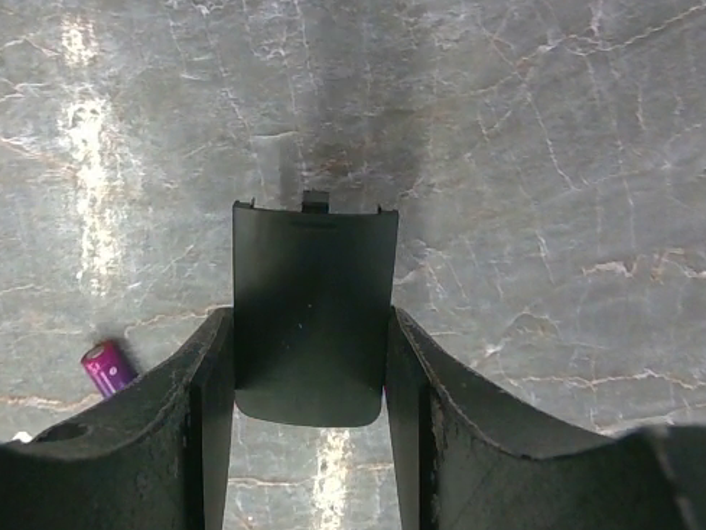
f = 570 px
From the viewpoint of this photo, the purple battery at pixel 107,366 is 16.5 centimetres away.
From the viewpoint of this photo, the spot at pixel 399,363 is 11.9 centimetres away.
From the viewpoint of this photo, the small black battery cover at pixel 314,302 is 13.2 centimetres away.
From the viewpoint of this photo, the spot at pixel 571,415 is 19.5 centimetres away.
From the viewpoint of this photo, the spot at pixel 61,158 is 14.6 centimetres away.
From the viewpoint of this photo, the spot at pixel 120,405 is 8.5 centimetres away.
